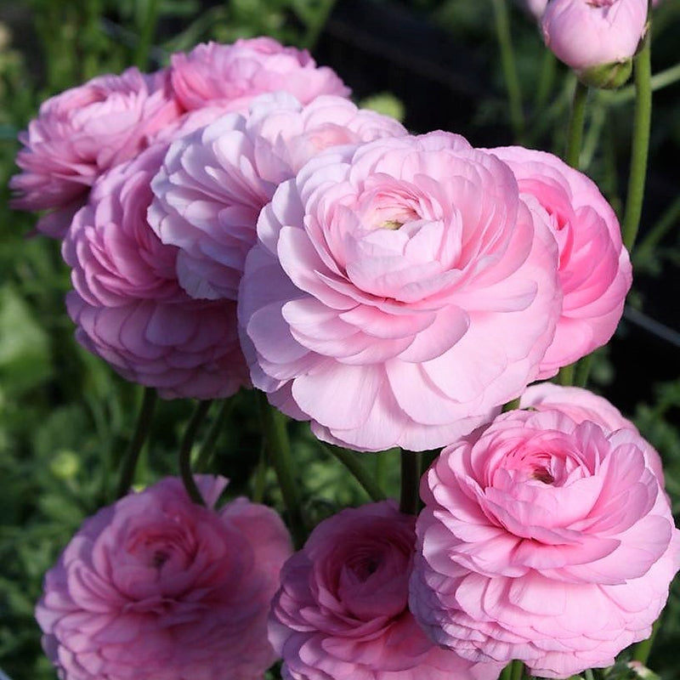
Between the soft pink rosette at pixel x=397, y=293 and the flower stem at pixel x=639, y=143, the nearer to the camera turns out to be the soft pink rosette.
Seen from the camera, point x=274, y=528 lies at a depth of 58.3 cm.
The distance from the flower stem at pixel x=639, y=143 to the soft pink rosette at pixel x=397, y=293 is 13.8 cm.
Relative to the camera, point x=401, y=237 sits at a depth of 42.3 cm.
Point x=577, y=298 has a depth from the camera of 44.7 cm.
